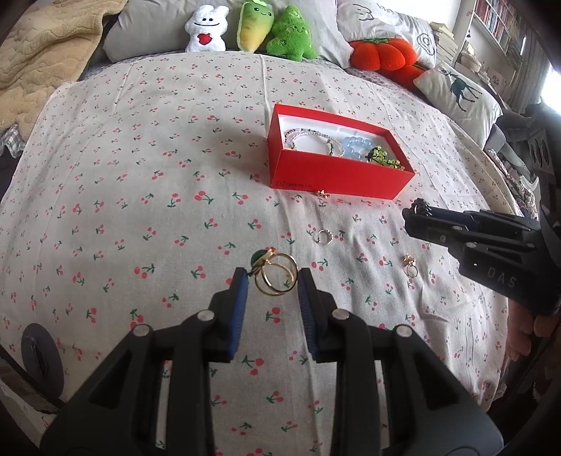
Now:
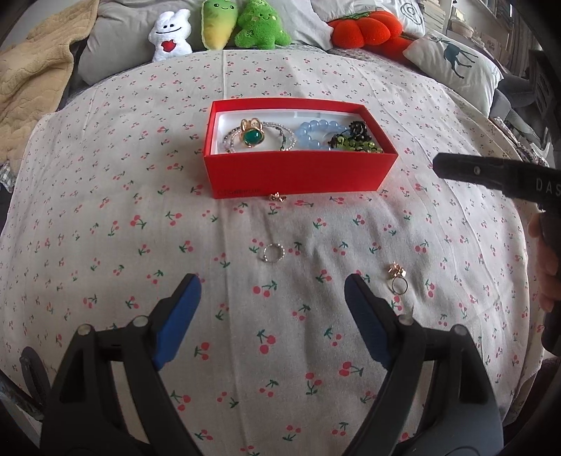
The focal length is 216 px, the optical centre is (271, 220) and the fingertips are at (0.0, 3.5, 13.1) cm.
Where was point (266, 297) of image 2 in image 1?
[321, 271]
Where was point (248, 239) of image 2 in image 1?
[304, 224]
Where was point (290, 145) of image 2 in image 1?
[340, 153]
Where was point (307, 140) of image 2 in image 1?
[350, 152]
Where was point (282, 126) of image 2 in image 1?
[331, 137]
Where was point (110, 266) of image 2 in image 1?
[171, 236]
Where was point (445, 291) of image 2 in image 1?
[443, 280]
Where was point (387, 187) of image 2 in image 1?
[401, 198]
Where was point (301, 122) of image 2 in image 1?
[345, 136]
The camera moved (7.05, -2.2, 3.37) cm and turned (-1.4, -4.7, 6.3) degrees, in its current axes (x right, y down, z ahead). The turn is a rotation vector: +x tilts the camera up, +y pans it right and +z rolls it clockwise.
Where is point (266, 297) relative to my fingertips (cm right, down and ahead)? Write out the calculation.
Same point in image 1: (321, 271)
Lens distortion: small
Corrected for the turn = (321, 271) rotated by (1.4, 4.7, -6.3) degrees = (345, 260)
Disparity in x = 345 - 266 = 79 px
Pixels from centre = 345 - 271 = 74 px
Depth = (focal length · move right - pixels from centre · move ahead) / disparity = (216 · 7.05 - 74 · 3.37) / 79 = (1522.8 - 249.38) / 79 = 1273.42 / 79 = 16.1 cm
Right of the camera ≈ -0.3 cm
Down from the camera ≈ 6.0 cm
From the fingertips = (right, down, depth) - fingertips = (-0.3, 6.0, 16.1) - (0.0, 3.5, 13.1) = (-0.3, 2.5, 3.0) cm
Between the fingers? no
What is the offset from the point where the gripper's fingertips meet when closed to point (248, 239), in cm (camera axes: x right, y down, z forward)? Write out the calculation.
Same point in image 1: (304, 224)
Lens distortion: small
Corrected for the turn = (304, 224) rotated by (1.4, 4.7, -6.3) degrees = (322, 214)
Disparity in x = 322 - 248 = 74 px
Pixels from centre = 322 - 271 = 51 px
Depth = (focal length · move right - pixels from centre · move ahead) / disparity = (216 · 7.05 - 51 · 3.37) / 74 = (1522.8 - 171.87) / 74 = 1350.93 / 74 = 18.3 cm
Right of the camera = (x - centre x) · depth / focal length = (248 - 271) · 18.3 / 216 = -1.9 cm
Down from the camera = (y - centre y) · depth / focal length = (239 - 220) · 18.3 / 216 = 1.6 cm
From the fingertips = (right, down, depth) - fingertips = (-1.9, 1.6, 18.3) - (0.0, 3.5, 13.1) = (-1.9, -1.9, 5.2) cm
Between the fingers? no
